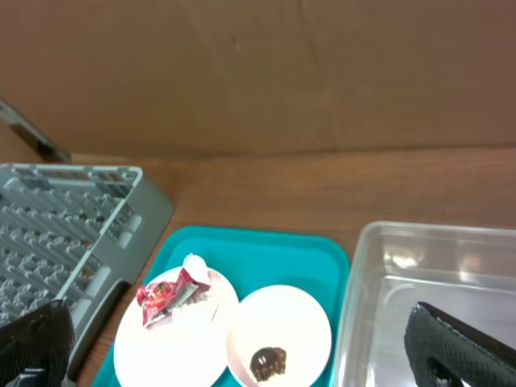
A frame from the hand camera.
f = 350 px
Straight-line range from the fingertips to the bowl at (280, 321): 13.8 in.
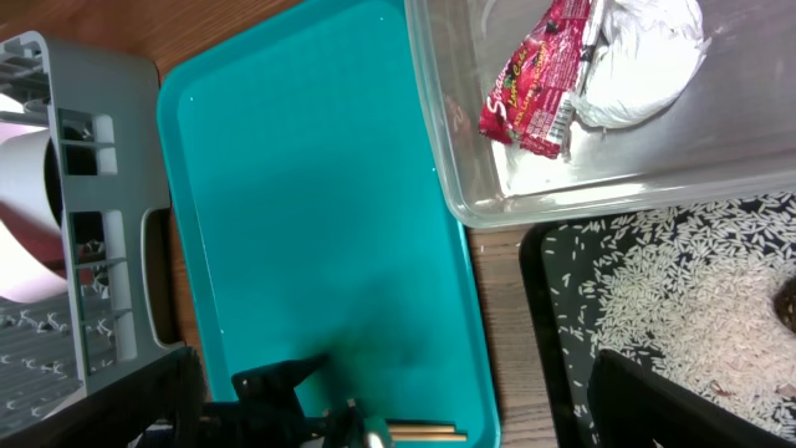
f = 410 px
Straight-line range from the fingertips to the white tissue at (651, 57): 9.0 in.
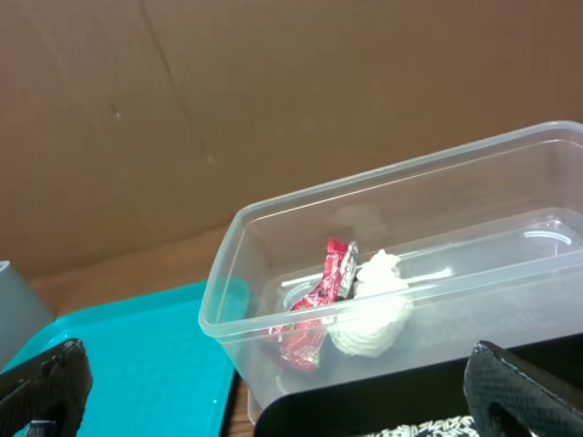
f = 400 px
Straight-line range from the fingertips to the red wrapper at (299, 344): 6.4 in.
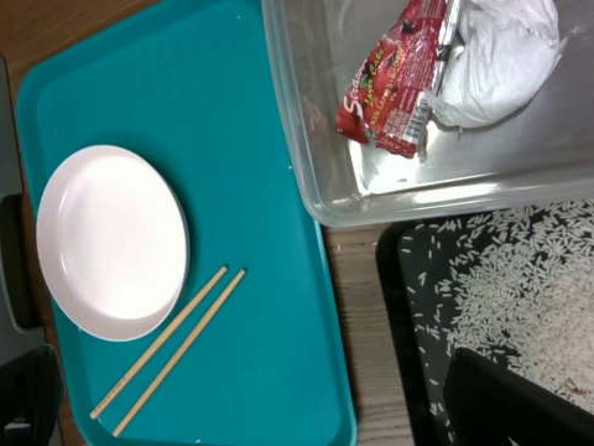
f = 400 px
Straight-line range from the fingertips to the white tissue at (498, 73): 8.9 in.
